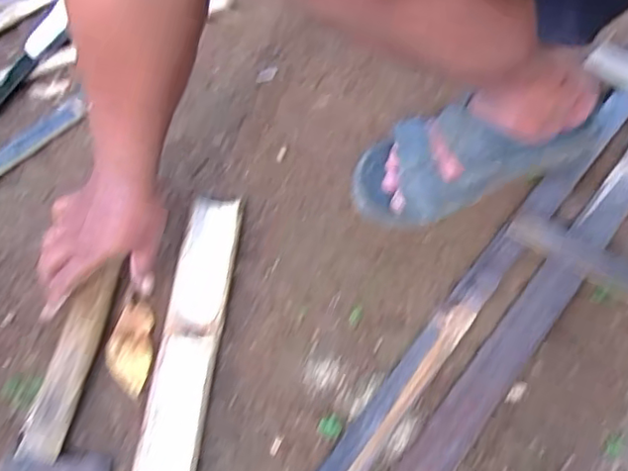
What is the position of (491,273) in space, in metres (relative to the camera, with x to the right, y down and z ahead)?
(0.176, 0.037, 0.627)

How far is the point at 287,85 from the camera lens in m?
0.807

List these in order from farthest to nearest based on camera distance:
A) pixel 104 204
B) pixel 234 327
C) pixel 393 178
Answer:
pixel 393 178, pixel 234 327, pixel 104 204

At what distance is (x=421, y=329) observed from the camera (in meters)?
0.609

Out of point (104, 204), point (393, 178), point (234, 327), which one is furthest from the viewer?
point (393, 178)

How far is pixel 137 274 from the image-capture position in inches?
23.56

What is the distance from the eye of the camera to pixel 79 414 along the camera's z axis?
1.867 feet

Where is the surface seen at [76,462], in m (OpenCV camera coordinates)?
(-0.208, 0.199, 0.540)

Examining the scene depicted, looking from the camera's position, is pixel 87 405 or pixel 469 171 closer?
pixel 87 405

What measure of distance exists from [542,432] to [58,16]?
0.781 metres

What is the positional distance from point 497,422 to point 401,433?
3.33 inches

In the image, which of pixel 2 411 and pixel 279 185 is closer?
pixel 2 411

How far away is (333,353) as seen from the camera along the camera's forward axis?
1.983ft

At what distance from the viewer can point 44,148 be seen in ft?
2.457

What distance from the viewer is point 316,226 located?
67.3 cm

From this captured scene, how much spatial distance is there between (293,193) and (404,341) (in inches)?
8.29

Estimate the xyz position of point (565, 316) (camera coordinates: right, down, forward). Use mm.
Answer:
(242, 77, 612)

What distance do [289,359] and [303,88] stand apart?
1.211ft

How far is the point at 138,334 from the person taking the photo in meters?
0.613

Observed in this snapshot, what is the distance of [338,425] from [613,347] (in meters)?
0.269

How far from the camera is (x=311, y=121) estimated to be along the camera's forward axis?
76.1cm

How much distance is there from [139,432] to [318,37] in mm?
573

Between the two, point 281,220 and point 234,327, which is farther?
point 281,220
